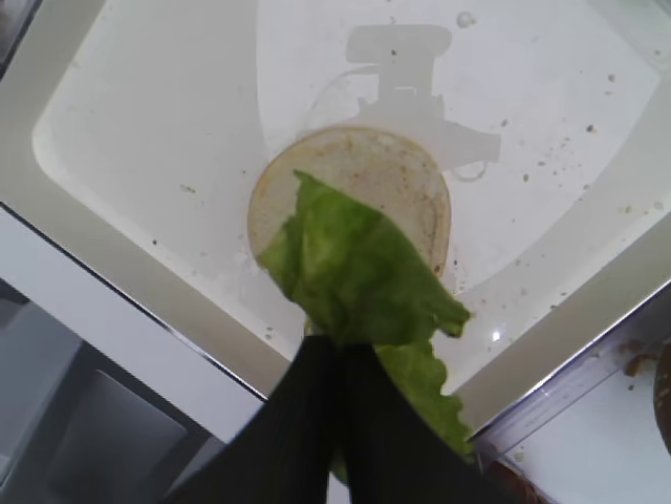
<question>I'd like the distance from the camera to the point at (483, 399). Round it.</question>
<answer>24 cm.</answer>
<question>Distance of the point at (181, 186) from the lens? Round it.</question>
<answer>24 cm.</answer>
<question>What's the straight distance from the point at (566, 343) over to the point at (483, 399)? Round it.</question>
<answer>5 cm.</answer>
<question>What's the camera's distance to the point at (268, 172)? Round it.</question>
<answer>22 cm.</answer>
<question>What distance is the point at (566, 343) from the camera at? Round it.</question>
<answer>22 cm.</answer>
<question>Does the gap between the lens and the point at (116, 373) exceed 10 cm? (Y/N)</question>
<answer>Y.</answer>
